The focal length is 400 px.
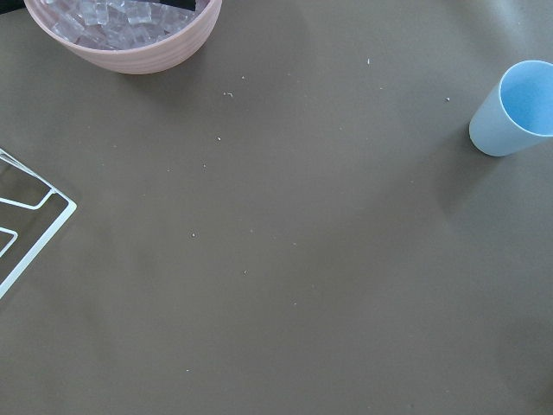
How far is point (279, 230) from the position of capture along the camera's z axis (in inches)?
16.58

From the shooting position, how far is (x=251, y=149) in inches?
17.41

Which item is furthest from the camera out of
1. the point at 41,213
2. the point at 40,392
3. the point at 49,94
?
the point at 49,94

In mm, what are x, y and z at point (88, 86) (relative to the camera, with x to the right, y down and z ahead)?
(-216, -141, 460)

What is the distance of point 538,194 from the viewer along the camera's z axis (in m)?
0.429

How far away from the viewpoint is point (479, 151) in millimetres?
441

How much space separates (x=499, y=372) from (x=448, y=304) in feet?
0.256

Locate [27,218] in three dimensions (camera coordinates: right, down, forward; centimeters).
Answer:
(-26.3, 0.9, 42.3)

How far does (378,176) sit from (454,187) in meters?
0.082

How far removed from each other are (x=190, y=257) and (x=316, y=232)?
0.437 feet

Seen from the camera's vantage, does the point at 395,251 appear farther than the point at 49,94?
No

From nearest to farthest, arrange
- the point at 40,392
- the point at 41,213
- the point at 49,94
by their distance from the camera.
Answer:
the point at 40,392, the point at 41,213, the point at 49,94

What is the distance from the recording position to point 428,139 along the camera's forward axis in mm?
444

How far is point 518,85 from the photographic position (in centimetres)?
40.0

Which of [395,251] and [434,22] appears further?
[434,22]

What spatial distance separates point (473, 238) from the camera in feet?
1.373

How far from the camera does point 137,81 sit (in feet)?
1.514

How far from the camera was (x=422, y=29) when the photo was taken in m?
0.477

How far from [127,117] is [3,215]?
0.547ft

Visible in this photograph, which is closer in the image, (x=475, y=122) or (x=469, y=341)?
(x=469, y=341)

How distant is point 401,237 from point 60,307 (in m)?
0.355

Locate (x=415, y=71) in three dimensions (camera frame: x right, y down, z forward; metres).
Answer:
(0.160, -0.160, 0.464)

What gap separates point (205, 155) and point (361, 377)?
27.8 cm
